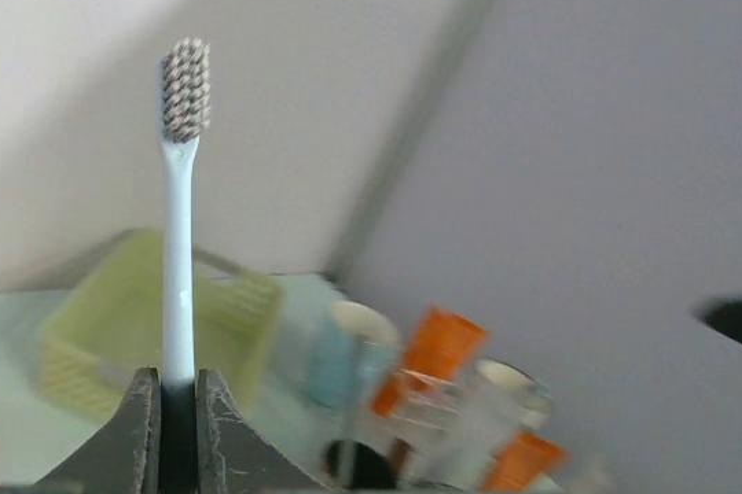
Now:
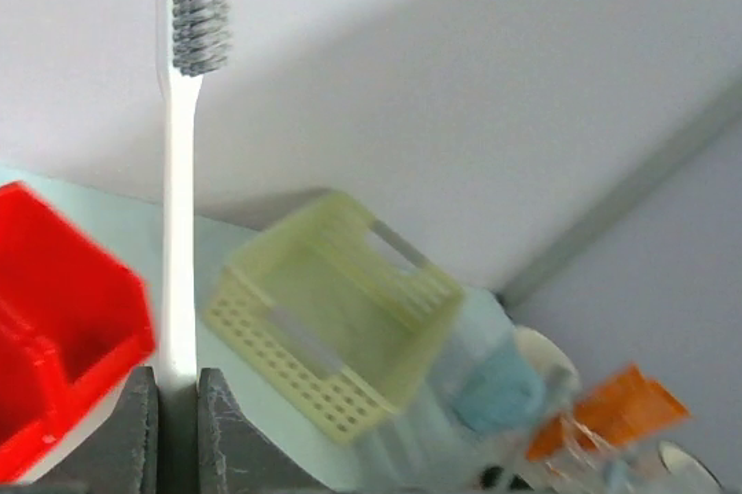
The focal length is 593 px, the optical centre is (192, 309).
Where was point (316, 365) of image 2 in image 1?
hidden
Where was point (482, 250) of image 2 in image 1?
[293, 239]
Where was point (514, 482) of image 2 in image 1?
[357, 446]
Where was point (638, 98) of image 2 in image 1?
[365, 76]
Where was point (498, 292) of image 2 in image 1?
[321, 272]
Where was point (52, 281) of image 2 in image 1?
out of view
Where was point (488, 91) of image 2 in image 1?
[239, 103]
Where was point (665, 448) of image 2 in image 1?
[482, 365]
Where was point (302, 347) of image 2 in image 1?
hidden
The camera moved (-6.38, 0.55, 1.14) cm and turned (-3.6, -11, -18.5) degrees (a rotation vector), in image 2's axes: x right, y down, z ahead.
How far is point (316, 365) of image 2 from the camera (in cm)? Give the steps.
In image 1: hidden, so can't triangulate
Depth by eye ≈ 53.7 cm
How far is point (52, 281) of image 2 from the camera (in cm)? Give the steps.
In image 1: out of view, so can't triangulate
Depth by eye ≈ 50.7 cm
